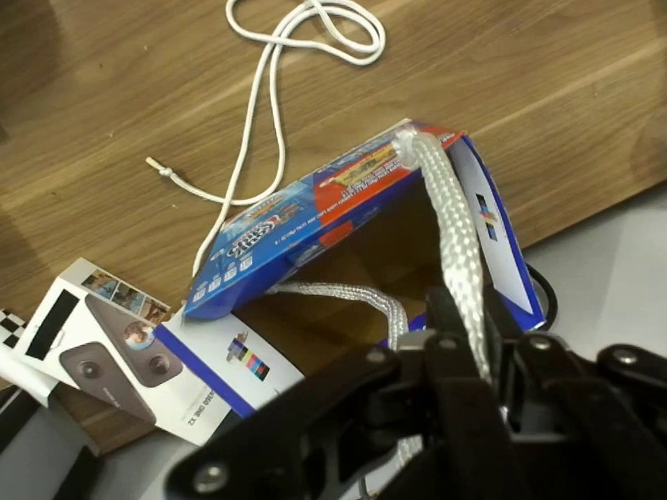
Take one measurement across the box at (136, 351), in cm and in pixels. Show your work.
True size ~ 12.3 cm
Edges: (108, 402), (163, 303)
Apparent size = sqrt((163 - 108)**2 + (402 - 303)**2) = 113 px
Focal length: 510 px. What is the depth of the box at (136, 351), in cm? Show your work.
Depth = focal length * true size / apparent size = 510 * 12.3 / 113 = 55.5 cm
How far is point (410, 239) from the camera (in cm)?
60.4
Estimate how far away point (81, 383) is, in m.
0.55
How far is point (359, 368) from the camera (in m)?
0.12
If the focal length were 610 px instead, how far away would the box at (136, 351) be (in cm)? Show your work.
Depth = focal length * true size / apparent size = 610 * 12.3 / 113 = 66.4 cm
